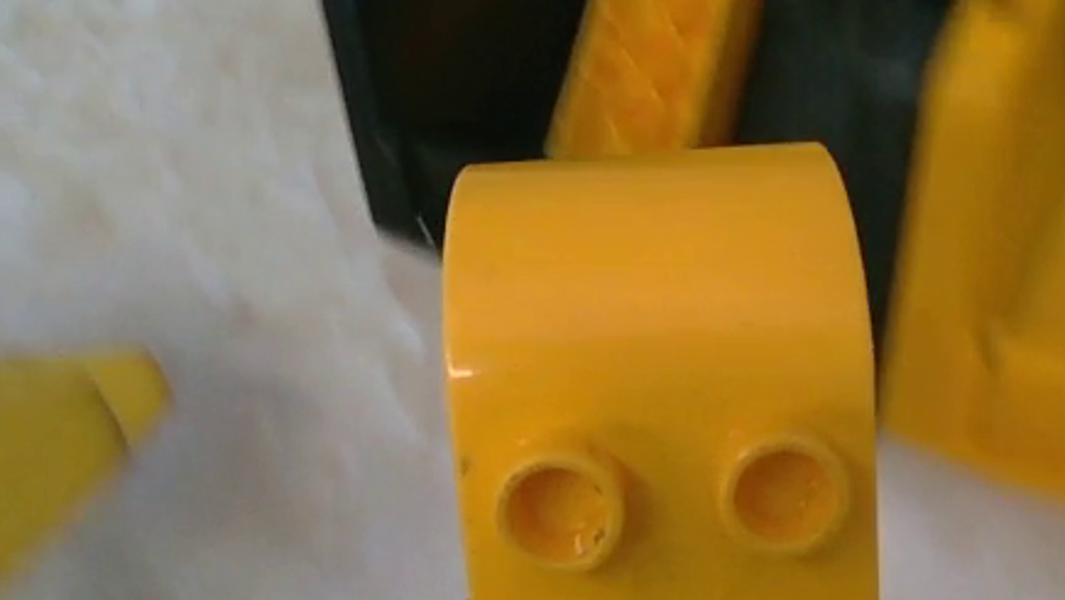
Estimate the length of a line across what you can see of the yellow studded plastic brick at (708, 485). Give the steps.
True size: about 3.3 cm
Edges: (461, 505), (873, 472)
Apparent size = sqrt((873 - 461)^2 + (505 - 472)^2) = 413 px
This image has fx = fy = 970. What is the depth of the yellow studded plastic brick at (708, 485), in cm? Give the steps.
Distance from the camera = focal length * true size / apparent size = 970 * 3.3 / 413 = 7.8 cm
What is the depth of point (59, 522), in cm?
13.6
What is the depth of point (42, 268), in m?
0.297
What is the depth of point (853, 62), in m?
0.219
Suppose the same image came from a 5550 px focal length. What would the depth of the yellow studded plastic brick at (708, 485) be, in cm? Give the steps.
Distance from the camera = focal length * true size / apparent size = 5550 * 3.3 / 413 = 44.3 cm
